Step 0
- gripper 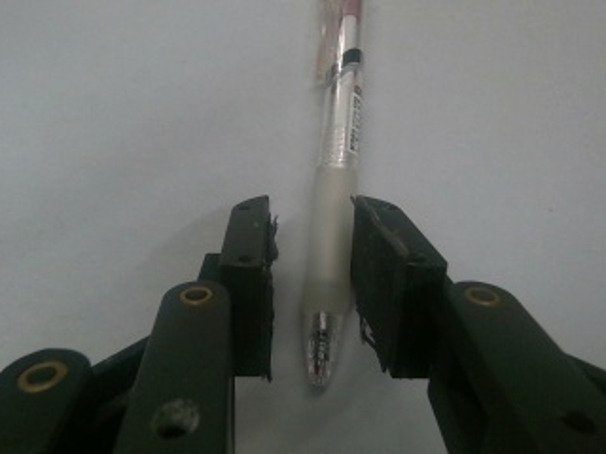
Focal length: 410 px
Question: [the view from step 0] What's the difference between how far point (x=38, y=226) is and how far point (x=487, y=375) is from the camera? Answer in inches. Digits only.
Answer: 2.0

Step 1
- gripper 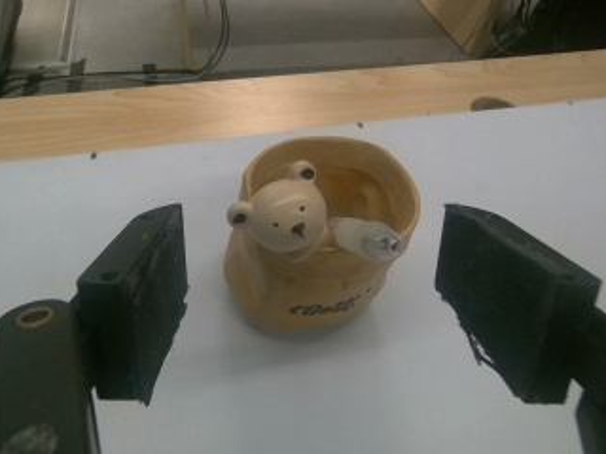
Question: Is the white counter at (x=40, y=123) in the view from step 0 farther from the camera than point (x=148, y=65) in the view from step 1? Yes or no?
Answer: no

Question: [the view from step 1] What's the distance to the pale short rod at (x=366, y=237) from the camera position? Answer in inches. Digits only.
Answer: 5.2

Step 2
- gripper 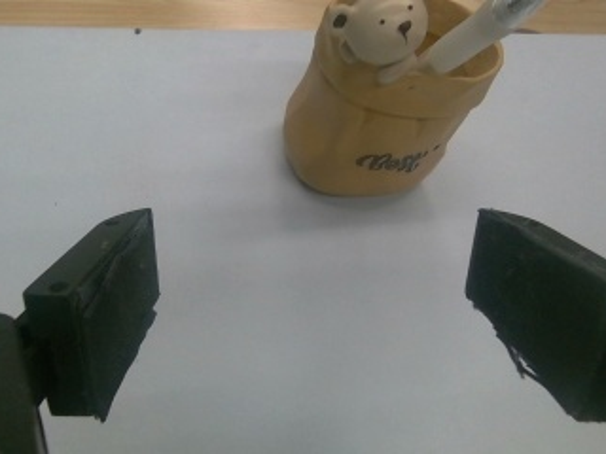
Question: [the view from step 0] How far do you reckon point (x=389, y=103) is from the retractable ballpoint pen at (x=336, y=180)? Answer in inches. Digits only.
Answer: 1.8

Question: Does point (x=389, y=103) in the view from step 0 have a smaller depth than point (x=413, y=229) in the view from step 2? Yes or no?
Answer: yes

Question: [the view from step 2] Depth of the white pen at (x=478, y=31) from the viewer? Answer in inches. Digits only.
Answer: 5.3

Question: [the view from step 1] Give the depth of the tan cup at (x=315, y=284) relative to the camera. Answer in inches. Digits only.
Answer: 6.9

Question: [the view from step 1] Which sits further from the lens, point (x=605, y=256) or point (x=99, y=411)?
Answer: point (x=605, y=256)

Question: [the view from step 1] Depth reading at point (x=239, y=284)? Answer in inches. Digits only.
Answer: 7.9

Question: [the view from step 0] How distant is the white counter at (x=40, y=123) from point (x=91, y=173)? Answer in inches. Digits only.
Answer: 1.0

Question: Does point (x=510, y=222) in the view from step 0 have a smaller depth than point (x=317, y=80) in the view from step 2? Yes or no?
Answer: yes

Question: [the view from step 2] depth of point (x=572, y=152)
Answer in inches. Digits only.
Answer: 11.0

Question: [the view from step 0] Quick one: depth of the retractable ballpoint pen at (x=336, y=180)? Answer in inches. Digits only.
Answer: 3.9

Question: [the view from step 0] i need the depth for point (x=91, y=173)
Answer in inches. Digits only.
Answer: 4.5

